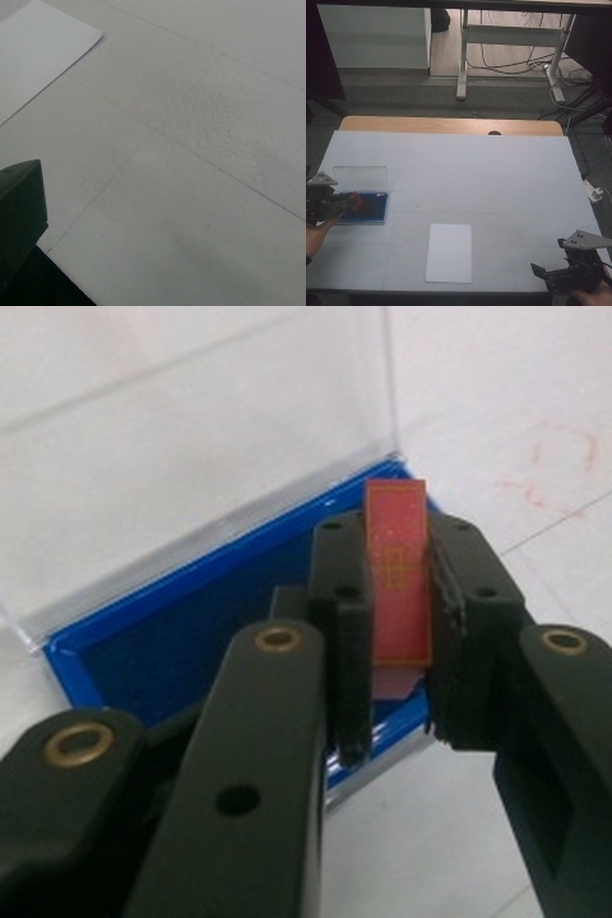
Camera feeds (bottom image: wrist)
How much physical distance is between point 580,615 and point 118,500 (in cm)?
17.3

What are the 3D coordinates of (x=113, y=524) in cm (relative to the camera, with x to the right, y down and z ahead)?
(-6.8, -3.1, 20.4)

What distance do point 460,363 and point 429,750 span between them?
170mm

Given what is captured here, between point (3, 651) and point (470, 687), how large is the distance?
15.8 centimetres

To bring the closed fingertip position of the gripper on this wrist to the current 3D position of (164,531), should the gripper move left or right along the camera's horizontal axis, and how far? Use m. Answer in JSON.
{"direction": "left", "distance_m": 0.064}

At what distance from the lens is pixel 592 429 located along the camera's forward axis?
227mm

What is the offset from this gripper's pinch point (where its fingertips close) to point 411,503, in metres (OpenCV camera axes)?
(0.007, -0.017, 0.001)

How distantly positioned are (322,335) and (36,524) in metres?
0.14

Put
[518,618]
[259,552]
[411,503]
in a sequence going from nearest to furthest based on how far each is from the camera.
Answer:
[518,618] → [411,503] → [259,552]

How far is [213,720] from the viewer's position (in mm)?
65

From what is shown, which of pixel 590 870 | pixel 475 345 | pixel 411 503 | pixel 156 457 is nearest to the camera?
pixel 590 870

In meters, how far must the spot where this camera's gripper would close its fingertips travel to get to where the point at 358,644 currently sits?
0.02

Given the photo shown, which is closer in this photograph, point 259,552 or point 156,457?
point 259,552

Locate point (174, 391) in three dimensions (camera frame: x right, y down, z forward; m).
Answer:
(-0.053, -0.089, 0.229)

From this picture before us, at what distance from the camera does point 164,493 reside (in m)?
0.21

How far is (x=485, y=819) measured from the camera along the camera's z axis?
0.541 feet

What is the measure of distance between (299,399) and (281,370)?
0.02m

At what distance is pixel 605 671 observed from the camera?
0.07 m

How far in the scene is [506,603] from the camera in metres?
0.08

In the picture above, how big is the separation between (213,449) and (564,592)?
0.14m

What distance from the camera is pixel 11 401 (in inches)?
8.84

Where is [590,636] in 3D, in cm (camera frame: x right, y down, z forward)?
(4.2, 0.4, 7.8)

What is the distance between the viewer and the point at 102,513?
0.676 feet

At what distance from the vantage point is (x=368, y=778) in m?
0.17

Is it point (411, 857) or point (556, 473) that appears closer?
point (411, 857)

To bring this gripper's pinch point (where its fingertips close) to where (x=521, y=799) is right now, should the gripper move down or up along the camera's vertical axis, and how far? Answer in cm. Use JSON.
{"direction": "down", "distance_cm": 3.2}
